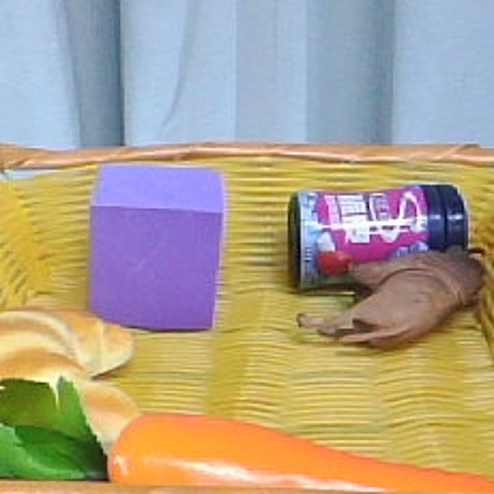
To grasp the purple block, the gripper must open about 5.7 centimetres.
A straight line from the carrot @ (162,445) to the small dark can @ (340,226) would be 23.7 centimetres long.
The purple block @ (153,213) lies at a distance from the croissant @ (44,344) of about 11.2 centimetres.
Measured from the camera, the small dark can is 49.7 centimetres away.
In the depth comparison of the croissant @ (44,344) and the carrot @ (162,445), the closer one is the carrot.
